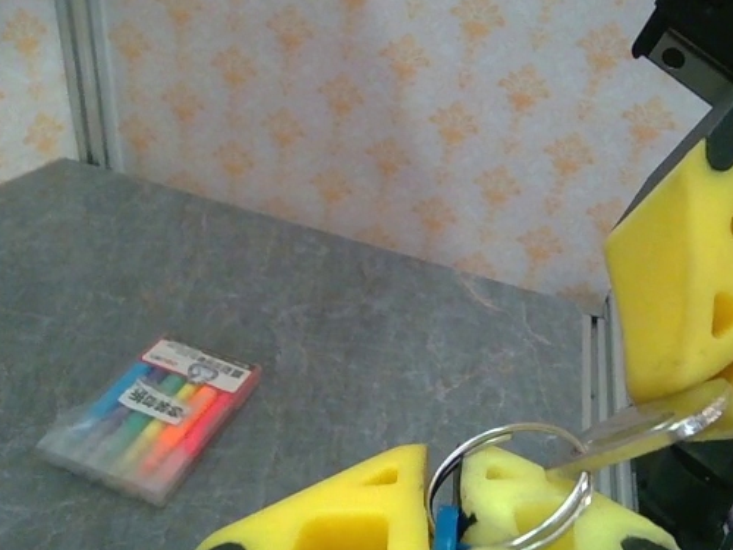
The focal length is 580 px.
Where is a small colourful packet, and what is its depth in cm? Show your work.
Pixel: (135, 440)
Endpoints: (96, 479), (198, 349)
Size in pixels = √((198 - 96)² + (479 - 349)²) = 165 px
Actual size ≈ 12.8 cm
Distance = focal length · actual size / size in pixels = 580 · 12.8 / 165 = 45.0 cm
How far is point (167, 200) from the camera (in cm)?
72.0
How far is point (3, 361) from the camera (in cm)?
46.6
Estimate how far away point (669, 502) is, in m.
0.426
